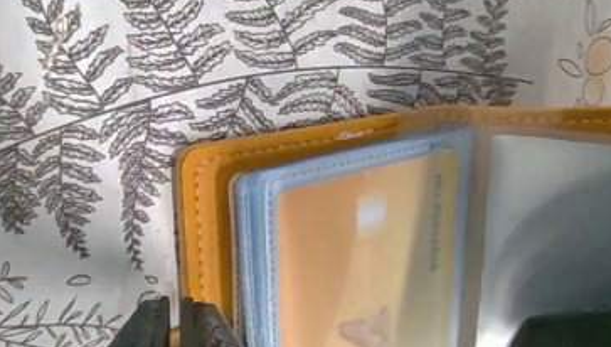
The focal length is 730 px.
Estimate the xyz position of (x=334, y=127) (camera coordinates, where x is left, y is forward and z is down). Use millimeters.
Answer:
(-6, 171, -10)

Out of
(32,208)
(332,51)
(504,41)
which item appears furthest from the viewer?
(504,41)

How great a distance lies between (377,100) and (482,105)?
3.5 centimetres

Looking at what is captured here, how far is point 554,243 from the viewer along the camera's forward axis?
18.3cm

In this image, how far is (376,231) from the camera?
169 millimetres

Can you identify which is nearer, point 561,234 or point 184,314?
point 184,314

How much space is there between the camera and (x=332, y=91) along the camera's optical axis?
0.171m

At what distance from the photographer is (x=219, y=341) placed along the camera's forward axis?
114 millimetres

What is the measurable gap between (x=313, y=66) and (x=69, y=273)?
7.1 cm

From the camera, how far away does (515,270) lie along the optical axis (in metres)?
0.188

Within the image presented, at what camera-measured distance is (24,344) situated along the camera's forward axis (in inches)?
5.49

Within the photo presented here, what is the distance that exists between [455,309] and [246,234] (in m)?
0.070

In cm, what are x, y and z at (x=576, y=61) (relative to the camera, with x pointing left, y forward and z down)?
(-7.4, 21.9, -3.1)

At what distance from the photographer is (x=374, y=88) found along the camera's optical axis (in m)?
0.178

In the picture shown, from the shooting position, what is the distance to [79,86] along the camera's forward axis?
0.446 feet

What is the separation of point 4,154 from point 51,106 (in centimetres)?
1.3

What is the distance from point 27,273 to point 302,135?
67mm

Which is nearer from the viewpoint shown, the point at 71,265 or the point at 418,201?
the point at 71,265

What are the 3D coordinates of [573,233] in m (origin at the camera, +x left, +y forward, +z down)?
(-0.062, 0.181, 0.015)

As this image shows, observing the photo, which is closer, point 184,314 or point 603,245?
point 184,314

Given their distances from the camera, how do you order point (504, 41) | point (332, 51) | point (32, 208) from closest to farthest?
point (32, 208) → point (332, 51) → point (504, 41)

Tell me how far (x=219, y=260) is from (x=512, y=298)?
0.262 feet

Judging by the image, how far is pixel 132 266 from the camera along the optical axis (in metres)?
0.151
